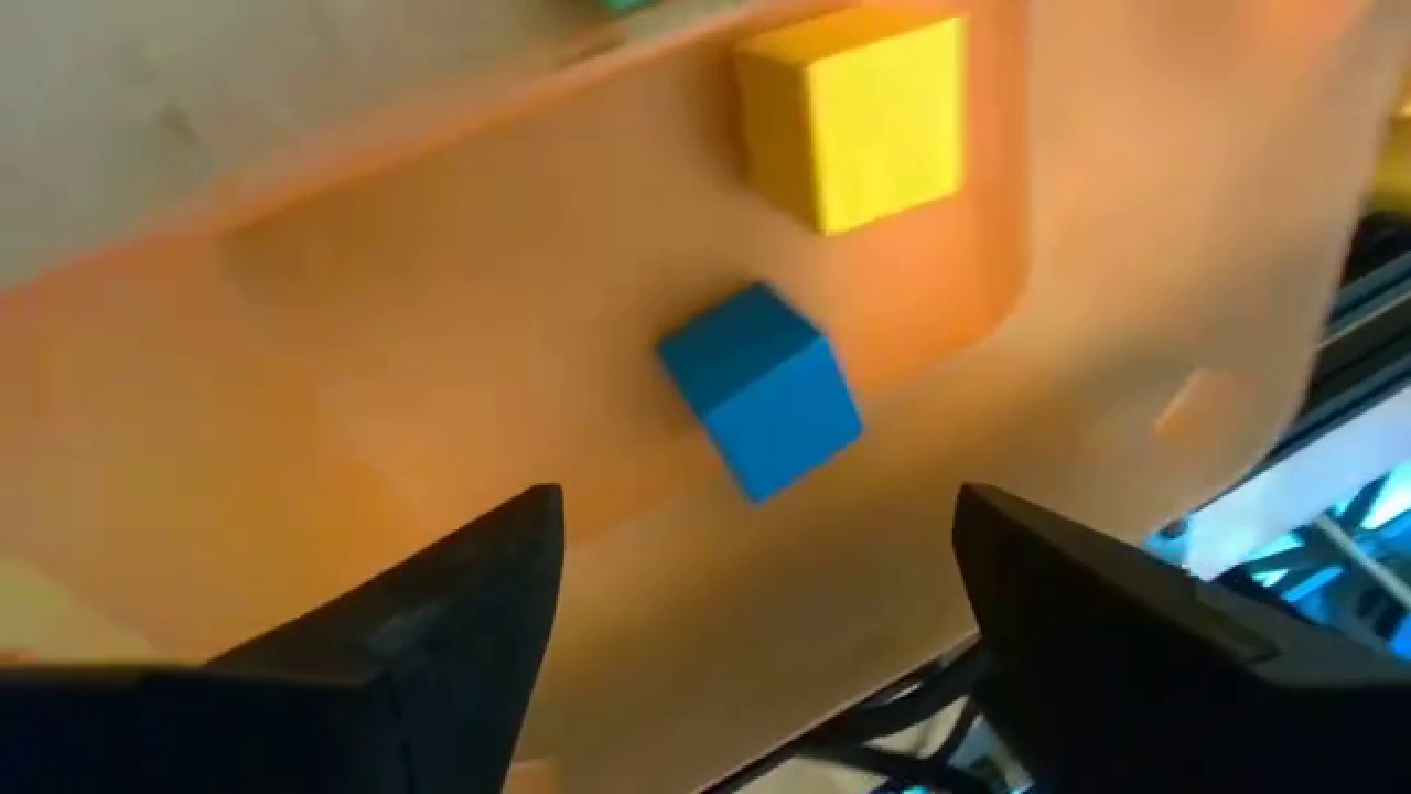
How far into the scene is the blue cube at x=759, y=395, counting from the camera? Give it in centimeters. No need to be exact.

From where the picture was taken, the blue cube at x=759, y=395 is about 14 cm away.

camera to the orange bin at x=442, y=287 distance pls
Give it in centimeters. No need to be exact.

The z-distance from the camera to the orange bin at x=442, y=287 is 14 cm.

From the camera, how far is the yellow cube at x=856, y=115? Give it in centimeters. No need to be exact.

Looking through the camera, the yellow cube at x=856, y=115 is about 12 cm away.

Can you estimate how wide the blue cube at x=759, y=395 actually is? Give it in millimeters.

The blue cube at x=759, y=395 measures 30 mm across.

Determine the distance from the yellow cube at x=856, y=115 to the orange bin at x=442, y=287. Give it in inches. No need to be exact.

distance from the yellow cube at x=856, y=115 to the orange bin at x=442, y=287 is roughly 3 in

